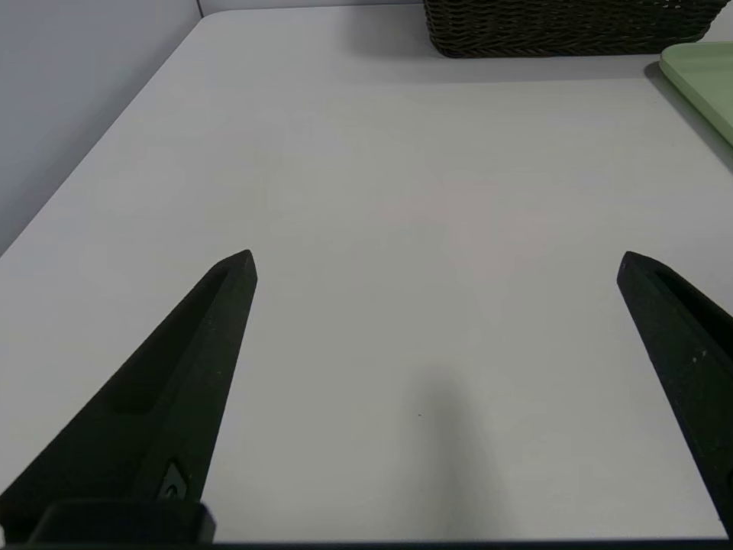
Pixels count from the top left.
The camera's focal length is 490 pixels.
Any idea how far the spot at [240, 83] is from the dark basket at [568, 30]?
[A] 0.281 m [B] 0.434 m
A
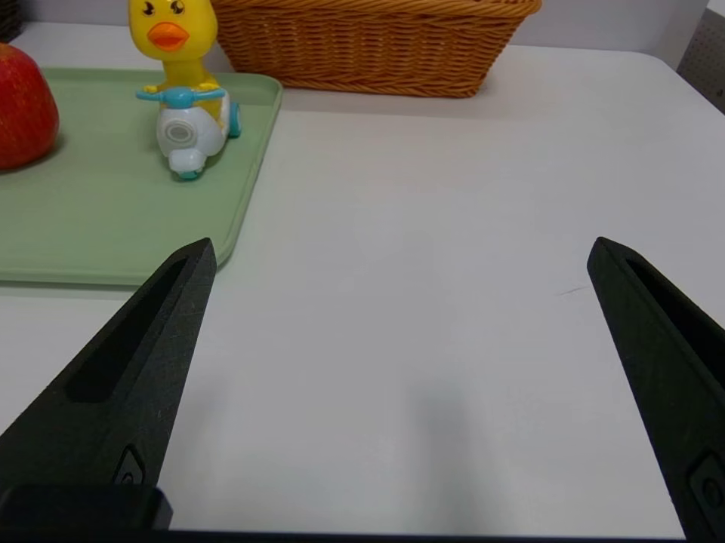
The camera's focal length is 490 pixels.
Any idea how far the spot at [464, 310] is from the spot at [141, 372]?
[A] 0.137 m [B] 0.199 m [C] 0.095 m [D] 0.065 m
B
